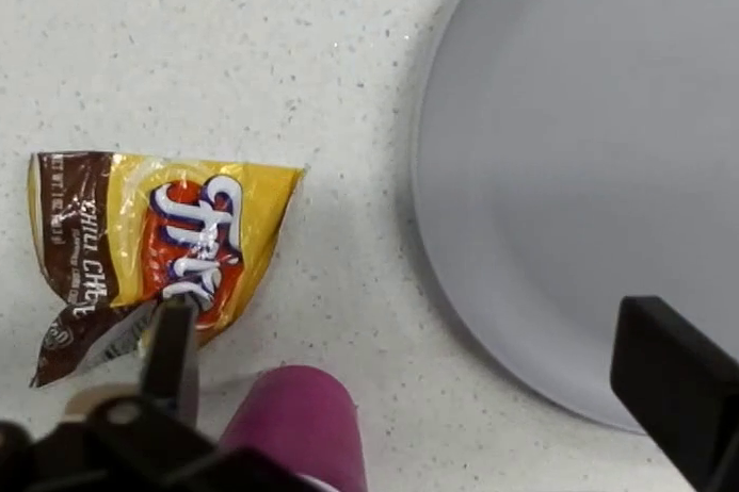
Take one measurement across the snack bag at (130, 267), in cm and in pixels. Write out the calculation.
True size ≈ 10.7 cm
Edges: (40, 269), (266, 264)
Size in pixels = √((266 − 40)² + (269 − 264)²) = 226 px
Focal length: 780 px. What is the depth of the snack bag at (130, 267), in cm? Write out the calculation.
Depth = focal length × true size ÷ size in pixels = 780 × 10.7 ÷ 226 = 36.9 cm
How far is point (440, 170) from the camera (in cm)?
34.4
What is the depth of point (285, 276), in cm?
37.4
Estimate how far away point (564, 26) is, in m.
0.32
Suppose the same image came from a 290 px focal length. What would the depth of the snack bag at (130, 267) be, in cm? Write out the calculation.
Depth = focal length × true size ÷ size in pixels = 290 × 10.7 ÷ 226 = 13.7 cm
